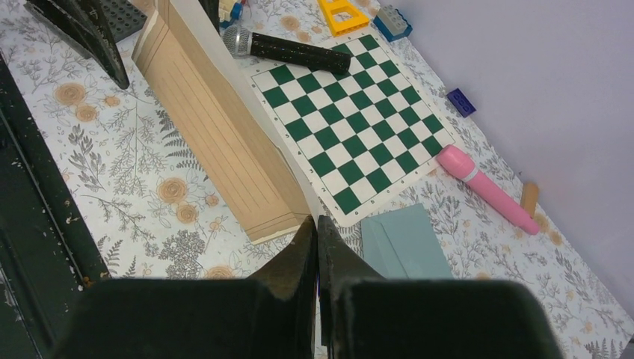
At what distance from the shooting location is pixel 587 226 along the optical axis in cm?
60.4

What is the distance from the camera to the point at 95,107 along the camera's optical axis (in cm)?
48.2

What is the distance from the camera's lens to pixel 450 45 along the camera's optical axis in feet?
2.173

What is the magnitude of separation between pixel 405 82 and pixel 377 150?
0.187m

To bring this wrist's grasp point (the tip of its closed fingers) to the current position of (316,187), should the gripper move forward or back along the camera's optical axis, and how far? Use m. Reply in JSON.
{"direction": "forward", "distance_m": 0.381}

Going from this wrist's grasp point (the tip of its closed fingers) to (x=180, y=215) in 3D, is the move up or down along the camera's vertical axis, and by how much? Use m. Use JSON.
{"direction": "down", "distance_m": 0.028}

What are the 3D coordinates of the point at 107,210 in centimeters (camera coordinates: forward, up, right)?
(43.5, -3.7, -28.9)

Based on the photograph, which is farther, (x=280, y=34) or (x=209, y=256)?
(x=280, y=34)

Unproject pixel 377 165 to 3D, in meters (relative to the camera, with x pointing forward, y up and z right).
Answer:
(0.577, 0.031, 0.102)

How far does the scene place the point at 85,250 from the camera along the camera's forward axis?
41.9 cm

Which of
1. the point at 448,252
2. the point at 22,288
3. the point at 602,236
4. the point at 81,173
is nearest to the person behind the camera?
the point at 22,288

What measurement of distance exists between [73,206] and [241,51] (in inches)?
13.81

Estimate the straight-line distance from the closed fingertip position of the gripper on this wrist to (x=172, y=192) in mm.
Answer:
382

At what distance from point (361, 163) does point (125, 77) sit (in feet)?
1.311

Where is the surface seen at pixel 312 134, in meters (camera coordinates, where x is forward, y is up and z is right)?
(0.566, 0.085, -0.014)

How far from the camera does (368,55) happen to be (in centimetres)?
67.3

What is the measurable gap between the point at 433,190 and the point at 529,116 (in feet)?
0.756

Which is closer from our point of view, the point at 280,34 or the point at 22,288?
the point at 22,288

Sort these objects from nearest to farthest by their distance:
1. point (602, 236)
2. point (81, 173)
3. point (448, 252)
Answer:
point (81, 173) < point (448, 252) < point (602, 236)

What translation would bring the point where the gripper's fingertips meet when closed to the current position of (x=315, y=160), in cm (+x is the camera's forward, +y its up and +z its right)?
(39.9, 5.7, -0.6)

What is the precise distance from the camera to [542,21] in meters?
0.515

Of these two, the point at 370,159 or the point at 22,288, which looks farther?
the point at 370,159

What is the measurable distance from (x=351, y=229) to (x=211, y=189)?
0.743ft

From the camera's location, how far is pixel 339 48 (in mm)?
657

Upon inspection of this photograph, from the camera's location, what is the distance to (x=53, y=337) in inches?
14.58

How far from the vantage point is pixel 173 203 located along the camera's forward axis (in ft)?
1.515

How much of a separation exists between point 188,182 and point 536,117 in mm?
615
